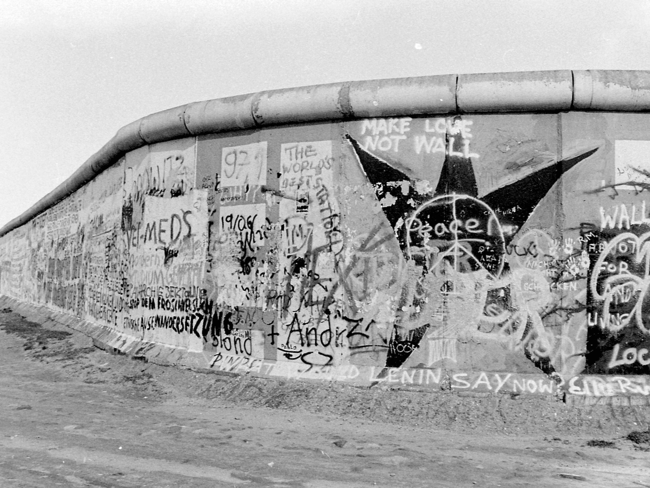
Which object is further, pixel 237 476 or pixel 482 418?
pixel 482 418

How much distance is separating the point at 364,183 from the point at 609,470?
3776 mm

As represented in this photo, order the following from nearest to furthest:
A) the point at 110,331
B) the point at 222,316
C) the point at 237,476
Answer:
the point at 237,476, the point at 222,316, the point at 110,331

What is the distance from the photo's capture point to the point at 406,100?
644cm

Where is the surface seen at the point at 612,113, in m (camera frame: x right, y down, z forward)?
(3.13, -1.42, 6.19)

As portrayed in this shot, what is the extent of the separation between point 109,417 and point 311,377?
2.23 meters

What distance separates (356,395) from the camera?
6172mm

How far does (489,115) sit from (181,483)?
4.89 meters

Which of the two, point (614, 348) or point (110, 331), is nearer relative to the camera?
point (614, 348)

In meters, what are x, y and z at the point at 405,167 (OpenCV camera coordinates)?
(0.94, -0.89, 6.54)

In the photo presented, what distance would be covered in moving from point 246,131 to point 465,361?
398cm

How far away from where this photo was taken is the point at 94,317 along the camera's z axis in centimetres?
1137

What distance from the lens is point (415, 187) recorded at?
649 centimetres

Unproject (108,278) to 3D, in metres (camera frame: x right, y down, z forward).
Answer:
(-4.04, 0.65, 10.45)

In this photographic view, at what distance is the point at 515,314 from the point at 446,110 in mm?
2389

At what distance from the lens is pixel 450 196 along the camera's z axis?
6391mm

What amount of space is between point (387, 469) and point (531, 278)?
295 centimetres

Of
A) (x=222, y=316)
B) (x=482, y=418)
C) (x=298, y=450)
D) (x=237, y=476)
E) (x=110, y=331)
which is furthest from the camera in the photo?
(x=110, y=331)

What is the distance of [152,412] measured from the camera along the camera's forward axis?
5.98 meters

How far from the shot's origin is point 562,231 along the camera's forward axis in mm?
6155

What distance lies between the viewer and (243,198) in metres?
7.36

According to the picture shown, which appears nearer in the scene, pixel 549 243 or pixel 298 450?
pixel 298 450

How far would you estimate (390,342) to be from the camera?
640 cm
